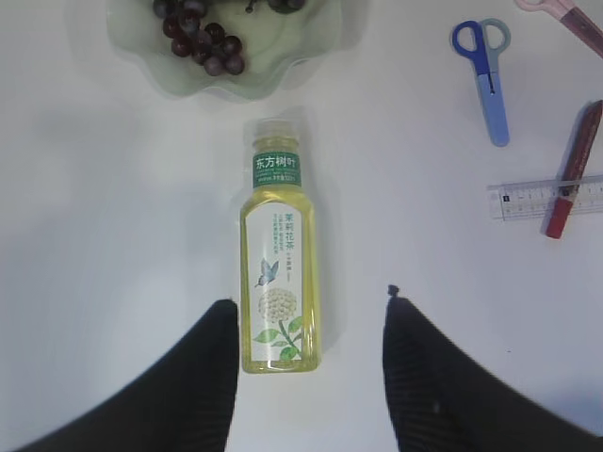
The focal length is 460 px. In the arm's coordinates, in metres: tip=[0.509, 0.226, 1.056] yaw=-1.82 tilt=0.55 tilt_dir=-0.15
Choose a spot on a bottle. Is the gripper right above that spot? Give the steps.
Bottle: pixel (279, 266)
Spot straight below the gripper: (324, 306)
Offset right in the picture ≈ -0.034 m
Offset up in the picture ≈ 0.032 m
Picture right, in the arm's axes = (cos(yaw), sin(yaw)) = (cos(-1.82), sin(-1.82)) = (-0.247, -0.969)
Picture up, in the arm's axes = (-sin(yaw), cos(yaw)) = (0.969, -0.247)
Move = offset right × picture right + offset up × picture up = -0.034 × (-0.247, -0.969) + 0.032 × (0.969, -0.247) = (0.039, 0.025) m
New position = tip + move = (0.509, 0.226) + (0.039, 0.025) = (0.548, 0.251) m
Length of the move = √(0.039² + 0.025²) = 0.046 m
Lined up (within 0.02 m)? 0.046 ≥ 0.02, so no
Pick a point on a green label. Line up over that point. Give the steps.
Green label: pixel (273, 167)
Spot straight below the gripper: (324, 306)
Offset right in the picture ≈ -0.041 m
Offset up in the picture ≈ 0.113 m
Picture right, in the arm's axes = (cos(yaw), sin(yaw)) = (cos(-1.82), sin(-1.82)) = (-0.247, -0.969)
Picture up, in the arm's axes = (-sin(yaw), cos(yaw)) = (0.969, -0.247)
Move = offset right × picture right + offset up × picture up = -0.041 × (-0.247, -0.969) + 0.113 × (0.969, -0.247) = (0.120, 0.012) m
New position = tip + move = (0.509, 0.226) + (0.120, 0.012) = (0.629, 0.238) m
Length of the move = √(0.120² + 0.012²) = 0.121 m
Lined up already (within 0.02 m)? 0.121 ≥ 0.02, so no
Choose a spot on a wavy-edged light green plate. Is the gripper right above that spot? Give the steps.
Wavy-edged light green plate: pixel (279, 41)
Spot straight below the gripper: (324, 306)
Offset right in the picture ≈ -0.044 m
Offset up in the picture ≈ 0.252 m
Picture right, in the arm's axes = (cos(yaw), sin(yaw)) = (cos(-1.82), sin(-1.82)) = (-0.247, -0.969)
Picture up, in the arm's axes = (-sin(yaw), cos(yaw)) = (0.969, -0.247)
Move = offset right × picture right + offset up × picture up = -0.044 × (-0.247, -0.969) + 0.252 × (0.969, -0.247) = (0.255, -0.020) m
New position = tip + move = (0.509, 0.226) + (0.255, -0.020) = (0.764, 0.206) m
Length of the move = √(0.255² + (-0.020)²) = 0.256 m
Lined up (within 0.02 m)? 0.256 ≥ 0.02, so no
